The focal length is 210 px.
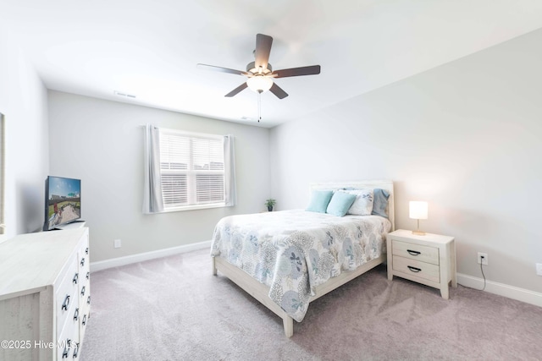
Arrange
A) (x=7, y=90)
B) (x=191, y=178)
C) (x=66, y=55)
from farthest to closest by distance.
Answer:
1. (x=191, y=178)
2. (x=66, y=55)
3. (x=7, y=90)

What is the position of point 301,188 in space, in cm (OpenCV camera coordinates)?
(64, 18, 445)

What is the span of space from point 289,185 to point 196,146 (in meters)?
2.12

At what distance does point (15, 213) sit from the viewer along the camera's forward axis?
187 centimetres

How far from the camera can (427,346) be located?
154 cm

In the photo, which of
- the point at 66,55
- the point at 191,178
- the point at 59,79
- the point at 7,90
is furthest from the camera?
the point at 191,178

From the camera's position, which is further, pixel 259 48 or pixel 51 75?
pixel 51 75

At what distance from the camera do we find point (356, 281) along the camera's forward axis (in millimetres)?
2564

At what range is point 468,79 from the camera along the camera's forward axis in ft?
7.75

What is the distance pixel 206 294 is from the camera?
234 cm

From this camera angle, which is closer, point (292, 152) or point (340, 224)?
point (340, 224)

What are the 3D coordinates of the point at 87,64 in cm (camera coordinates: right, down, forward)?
(-204, -129, 233)

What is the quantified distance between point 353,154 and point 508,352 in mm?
2647

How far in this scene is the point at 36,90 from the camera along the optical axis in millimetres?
2436

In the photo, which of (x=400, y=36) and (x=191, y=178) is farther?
(x=191, y=178)

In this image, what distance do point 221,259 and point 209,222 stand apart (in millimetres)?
1660

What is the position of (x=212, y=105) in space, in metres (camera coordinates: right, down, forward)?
(-1.00, -1.28, 3.56)

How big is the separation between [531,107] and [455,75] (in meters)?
0.76

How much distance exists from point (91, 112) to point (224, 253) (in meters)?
2.93

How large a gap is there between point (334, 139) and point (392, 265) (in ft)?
7.28

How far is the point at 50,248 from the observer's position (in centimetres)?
131

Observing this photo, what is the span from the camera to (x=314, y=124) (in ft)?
13.5

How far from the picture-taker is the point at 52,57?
86.9 inches
